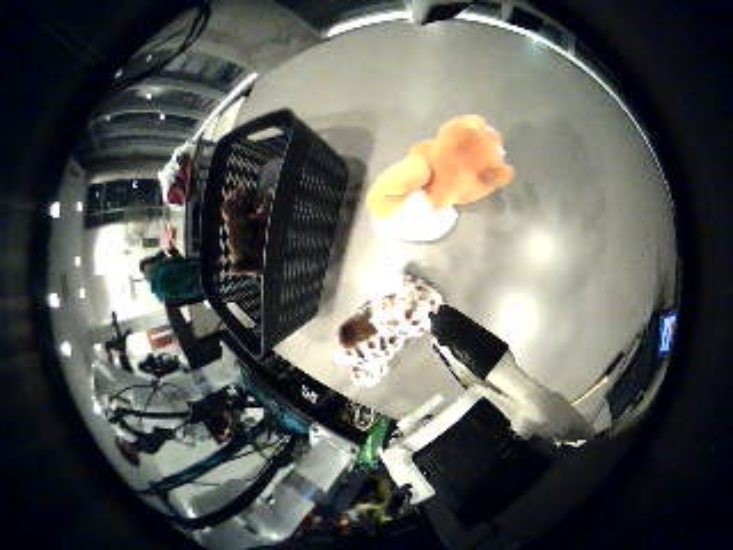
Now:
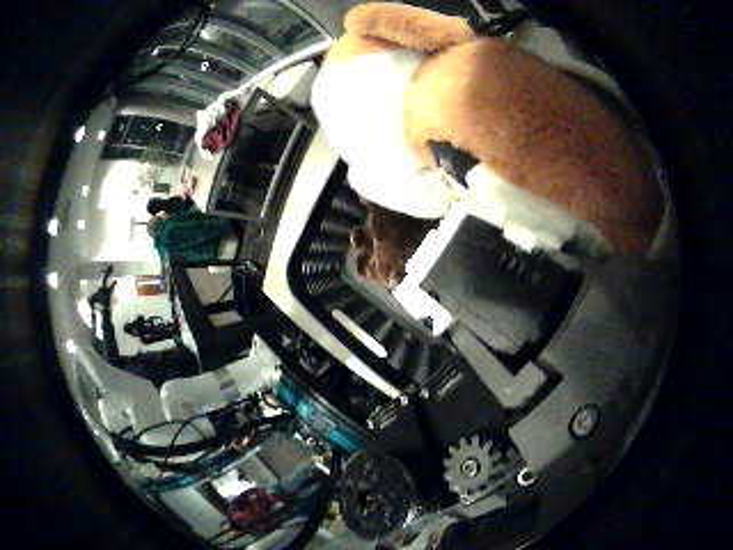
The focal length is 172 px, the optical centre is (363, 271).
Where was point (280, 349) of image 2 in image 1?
[240, 350]
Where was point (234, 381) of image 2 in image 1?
[207, 377]
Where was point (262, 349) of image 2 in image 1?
[227, 352]
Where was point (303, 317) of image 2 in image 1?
[245, 319]
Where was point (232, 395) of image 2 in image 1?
[207, 388]
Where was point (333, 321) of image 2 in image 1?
[225, 309]
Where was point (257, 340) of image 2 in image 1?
[224, 346]
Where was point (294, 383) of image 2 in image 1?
[249, 374]
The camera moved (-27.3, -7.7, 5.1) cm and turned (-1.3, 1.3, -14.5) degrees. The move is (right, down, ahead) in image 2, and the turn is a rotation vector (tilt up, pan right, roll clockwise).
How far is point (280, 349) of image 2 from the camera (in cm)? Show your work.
Same point in image 1: (240, 350)
Lens distortion: too large to triangulate
Depth ~ 45.5 cm
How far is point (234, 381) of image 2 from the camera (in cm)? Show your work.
Same point in image 1: (207, 377)
Lens distortion: too large to triangulate
Depth ~ 32.8 cm
